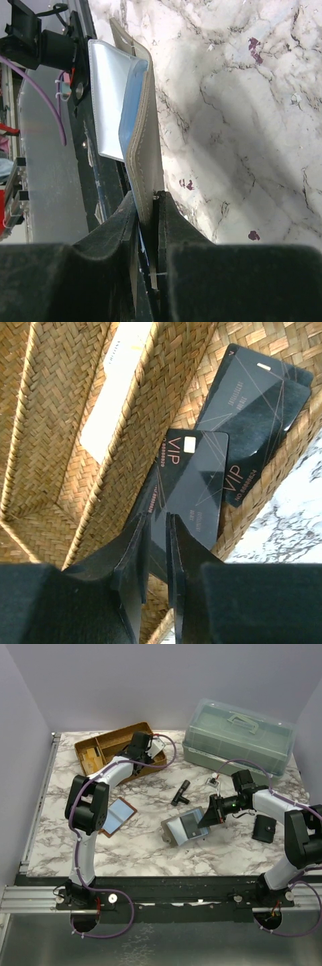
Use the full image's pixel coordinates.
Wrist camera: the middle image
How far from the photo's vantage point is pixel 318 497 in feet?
0.508

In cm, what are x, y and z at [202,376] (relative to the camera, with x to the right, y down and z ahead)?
(2.7, -7.1, 17.4)

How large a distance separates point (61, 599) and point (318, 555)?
0.560 feet

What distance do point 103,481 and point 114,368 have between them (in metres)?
0.095

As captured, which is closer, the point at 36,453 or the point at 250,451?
the point at 250,451

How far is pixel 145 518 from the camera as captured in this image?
0.428 feet

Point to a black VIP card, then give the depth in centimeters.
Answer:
[195,483], 19.1 centimeters

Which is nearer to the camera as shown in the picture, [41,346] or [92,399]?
[41,346]

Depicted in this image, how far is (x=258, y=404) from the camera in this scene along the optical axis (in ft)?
0.518

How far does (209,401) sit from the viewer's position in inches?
6.84

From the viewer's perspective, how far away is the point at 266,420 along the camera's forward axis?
0.158m

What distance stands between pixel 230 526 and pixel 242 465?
6.2 cm

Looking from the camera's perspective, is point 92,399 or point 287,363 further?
point 92,399

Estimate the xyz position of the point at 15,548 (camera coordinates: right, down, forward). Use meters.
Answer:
(-0.182, 0.082, 0.334)

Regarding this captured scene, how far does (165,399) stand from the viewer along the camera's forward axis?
0.545 ft

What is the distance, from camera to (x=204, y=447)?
0.182 meters

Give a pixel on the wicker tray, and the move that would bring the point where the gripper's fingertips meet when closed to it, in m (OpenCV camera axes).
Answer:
[34,456], offset (-0.106, -0.043, 0.077)

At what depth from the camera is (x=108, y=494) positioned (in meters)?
0.181

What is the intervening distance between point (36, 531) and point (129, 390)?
175 millimetres
